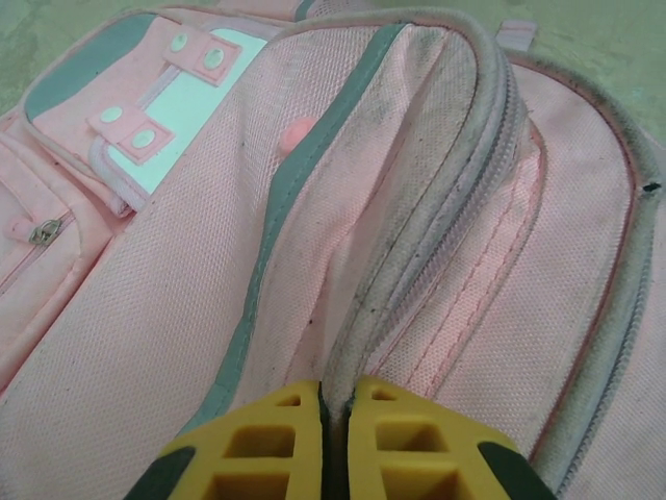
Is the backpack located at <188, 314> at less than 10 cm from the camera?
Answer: No.
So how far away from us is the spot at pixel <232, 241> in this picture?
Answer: 14.7 cm.
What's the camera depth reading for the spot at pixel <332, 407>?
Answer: 7.6 cm.
